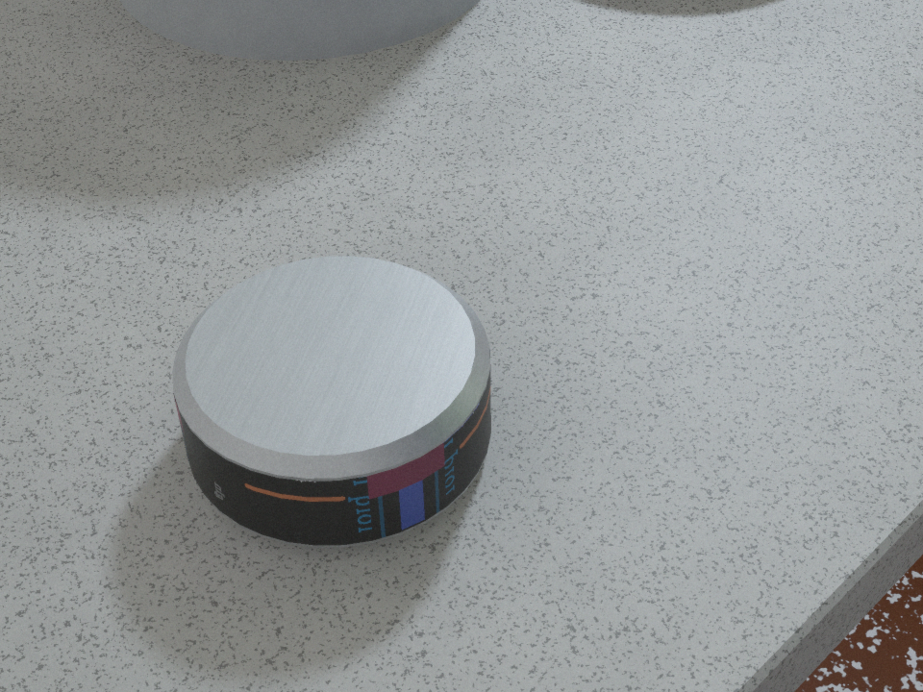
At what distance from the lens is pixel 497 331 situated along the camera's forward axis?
1.448 ft

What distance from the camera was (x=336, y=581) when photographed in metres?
0.373

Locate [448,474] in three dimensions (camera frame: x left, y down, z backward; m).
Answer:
(0.003, 0.033, -0.377)

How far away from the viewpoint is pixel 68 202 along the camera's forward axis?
492mm

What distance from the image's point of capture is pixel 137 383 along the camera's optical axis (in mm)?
428

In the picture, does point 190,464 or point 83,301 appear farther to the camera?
point 83,301

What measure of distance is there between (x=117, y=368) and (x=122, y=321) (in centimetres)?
2.1

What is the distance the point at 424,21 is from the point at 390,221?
117 millimetres

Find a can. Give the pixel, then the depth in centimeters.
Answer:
[335,401], 37.2 centimeters

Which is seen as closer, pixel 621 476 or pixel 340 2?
pixel 621 476

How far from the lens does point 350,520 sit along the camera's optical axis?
0.370m

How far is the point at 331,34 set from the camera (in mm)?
548

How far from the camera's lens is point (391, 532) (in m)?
0.377

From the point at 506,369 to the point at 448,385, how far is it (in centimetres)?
5.7

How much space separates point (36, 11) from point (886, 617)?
3.799ft

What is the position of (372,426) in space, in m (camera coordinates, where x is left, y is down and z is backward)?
(0.022, 0.020, -0.365)

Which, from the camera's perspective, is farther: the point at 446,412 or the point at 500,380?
the point at 500,380

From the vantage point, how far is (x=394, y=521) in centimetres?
37.5
